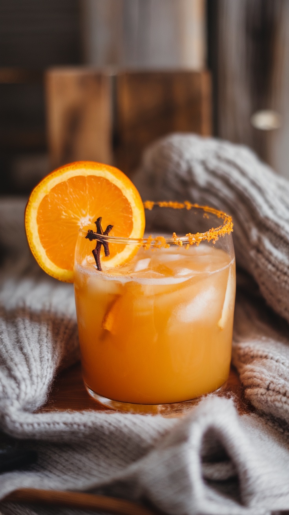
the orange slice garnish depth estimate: 41.1 cm
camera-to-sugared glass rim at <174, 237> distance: 37.6 cm
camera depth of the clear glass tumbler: 38.0 cm
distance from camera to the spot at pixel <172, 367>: 39.1 cm
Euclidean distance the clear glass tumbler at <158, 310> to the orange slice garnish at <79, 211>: 7.4 cm
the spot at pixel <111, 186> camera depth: 40.3 cm
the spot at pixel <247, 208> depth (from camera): 48.4 cm
